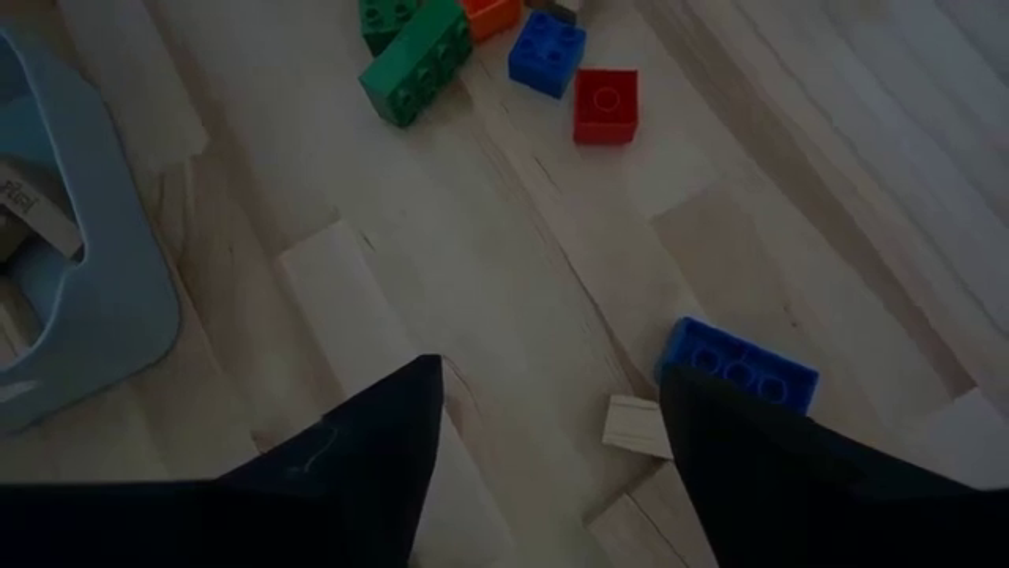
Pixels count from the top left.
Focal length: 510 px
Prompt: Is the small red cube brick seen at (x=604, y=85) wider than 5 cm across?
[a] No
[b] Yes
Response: a

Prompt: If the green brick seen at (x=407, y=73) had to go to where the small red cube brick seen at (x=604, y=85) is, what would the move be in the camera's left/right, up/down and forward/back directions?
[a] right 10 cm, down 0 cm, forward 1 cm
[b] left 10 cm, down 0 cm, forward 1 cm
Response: a

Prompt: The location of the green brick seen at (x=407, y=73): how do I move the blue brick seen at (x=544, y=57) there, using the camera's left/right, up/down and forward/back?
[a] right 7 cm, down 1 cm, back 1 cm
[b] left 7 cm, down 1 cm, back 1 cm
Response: b

